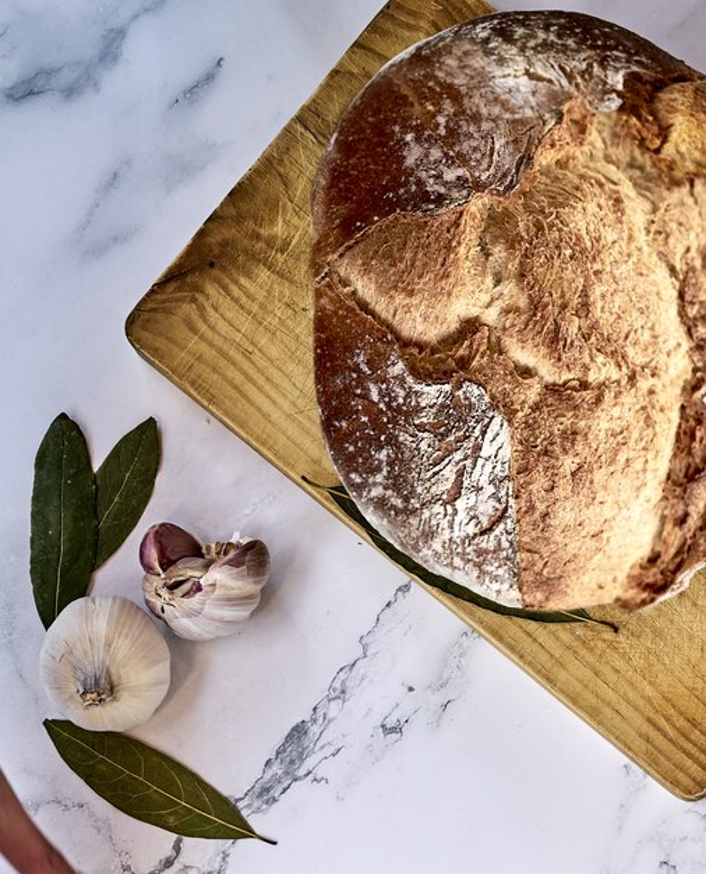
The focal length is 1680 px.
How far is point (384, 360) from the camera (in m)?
0.61
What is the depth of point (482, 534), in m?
0.60
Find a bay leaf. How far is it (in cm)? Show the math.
Pixel: (448, 582)
Edges: (306, 482), (616, 630)
Span in the image = √((616 - 306)² + (630 - 482)²) = 344 px
True span ≈ 13.8 cm
Depth = focal length × true span / span in the image = 1680 × 13.8 / 344 = 67.4 cm
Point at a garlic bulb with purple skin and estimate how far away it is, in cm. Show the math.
Pixel: (201, 581)
Edges: (140, 561), (260, 595)
Span in the image = √((260 - 140)² + (595 - 561)²) = 125 px
True span ≈ 5.0 cm
Depth = focal length × true span / span in the image = 1680 × 5.0 / 125 = 67.2 cm
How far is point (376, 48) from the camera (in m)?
0.69
